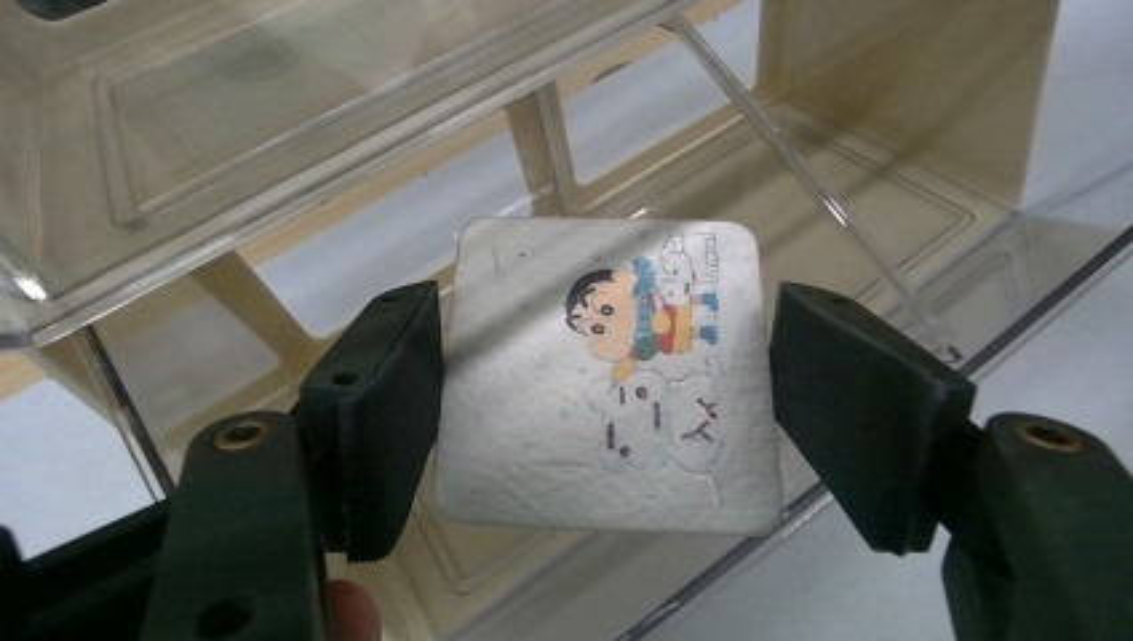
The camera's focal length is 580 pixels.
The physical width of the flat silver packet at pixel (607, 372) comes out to 5.0 centimeters.
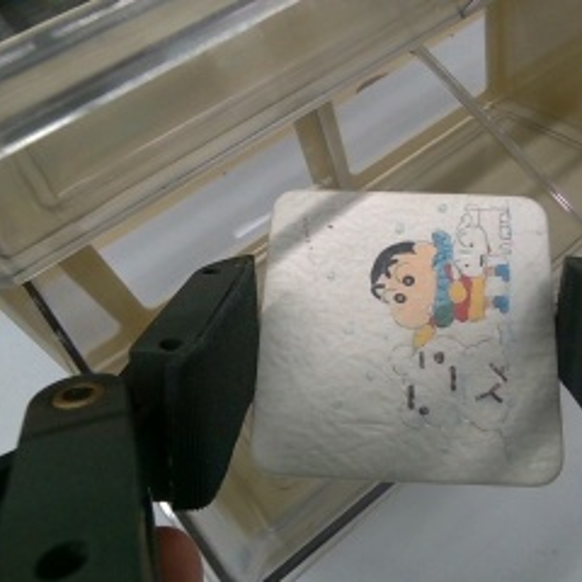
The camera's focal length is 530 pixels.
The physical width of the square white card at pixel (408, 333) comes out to 5.0 centimeters.
